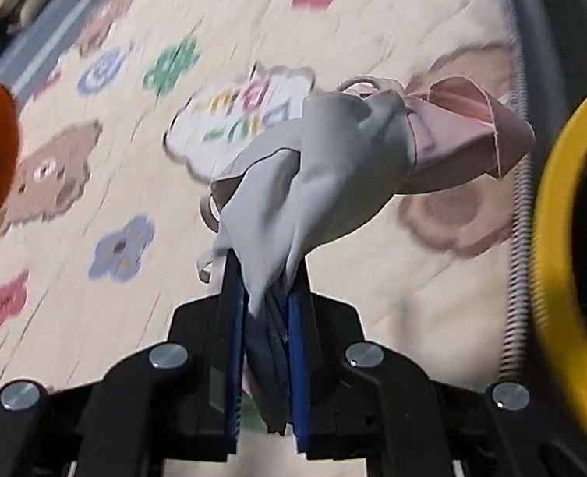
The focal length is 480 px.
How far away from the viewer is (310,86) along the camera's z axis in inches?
16.47

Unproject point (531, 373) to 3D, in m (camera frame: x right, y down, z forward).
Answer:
(0.123, 0.076, 0.223)

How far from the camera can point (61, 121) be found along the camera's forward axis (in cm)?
68.7

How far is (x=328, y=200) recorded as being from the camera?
109 millimetres

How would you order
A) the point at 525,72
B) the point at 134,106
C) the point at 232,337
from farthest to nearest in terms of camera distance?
the point at 134,106, the point at 525,72, the point at 232,337

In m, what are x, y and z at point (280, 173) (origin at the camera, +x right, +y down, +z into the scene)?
(-0.003, -0.016, 0.117)

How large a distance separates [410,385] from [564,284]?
167mm

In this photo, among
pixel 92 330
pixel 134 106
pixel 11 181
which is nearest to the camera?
pixel 11 181

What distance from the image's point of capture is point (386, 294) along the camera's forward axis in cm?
27.9

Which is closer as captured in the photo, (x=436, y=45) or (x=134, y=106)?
(x=436, y=45)

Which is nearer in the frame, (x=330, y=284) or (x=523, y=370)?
(x=523, y=370)

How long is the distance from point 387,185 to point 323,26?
40.4cm

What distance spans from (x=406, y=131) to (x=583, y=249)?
0.787 ft

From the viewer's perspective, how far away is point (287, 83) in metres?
0.441

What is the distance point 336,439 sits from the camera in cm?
7.5

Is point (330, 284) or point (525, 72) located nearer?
point (330, 284)

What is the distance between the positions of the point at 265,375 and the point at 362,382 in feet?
0.100

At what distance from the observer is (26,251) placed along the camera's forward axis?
524mm

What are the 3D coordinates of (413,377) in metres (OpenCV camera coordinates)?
(0.021, 0.025, 0.082)

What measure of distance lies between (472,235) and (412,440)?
0.226 m

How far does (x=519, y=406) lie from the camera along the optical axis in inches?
2.86

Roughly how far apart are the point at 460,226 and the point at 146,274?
26.1 centimetres

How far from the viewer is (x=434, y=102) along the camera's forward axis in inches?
5.38
